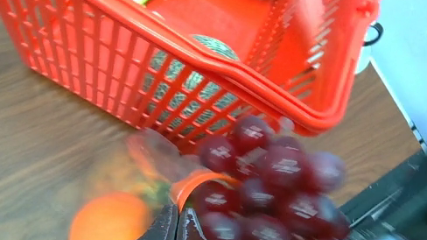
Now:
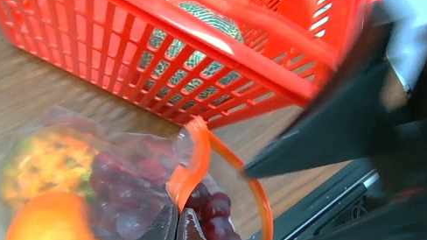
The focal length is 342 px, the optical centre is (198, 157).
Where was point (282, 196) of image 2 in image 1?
hidden
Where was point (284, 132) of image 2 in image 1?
moved
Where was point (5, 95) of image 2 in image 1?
[26, 117]
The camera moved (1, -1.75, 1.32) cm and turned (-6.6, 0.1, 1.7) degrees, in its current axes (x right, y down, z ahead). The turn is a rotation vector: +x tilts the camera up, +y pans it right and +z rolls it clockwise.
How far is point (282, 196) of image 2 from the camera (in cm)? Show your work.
In image 1: hidden, so can't triangulate
Estimated depth ≈ 48.2 cm
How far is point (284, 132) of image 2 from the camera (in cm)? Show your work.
In image 1: it moved, so can't triangulate
Estimated depth ≈ 20.0 cm
